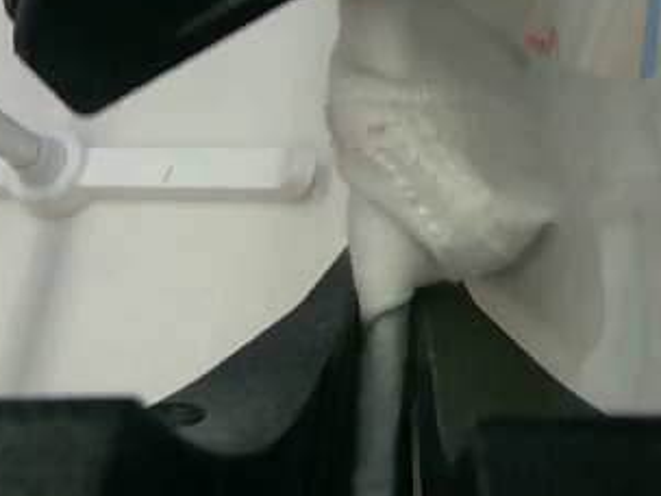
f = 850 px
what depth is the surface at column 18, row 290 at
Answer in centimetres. 57.8 cm
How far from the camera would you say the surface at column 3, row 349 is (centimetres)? 56.4 cm
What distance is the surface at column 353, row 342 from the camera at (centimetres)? 11.1 cm
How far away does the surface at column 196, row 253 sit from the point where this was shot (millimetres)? 550 mm
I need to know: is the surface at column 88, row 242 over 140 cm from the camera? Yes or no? no
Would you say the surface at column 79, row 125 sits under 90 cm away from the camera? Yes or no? yes
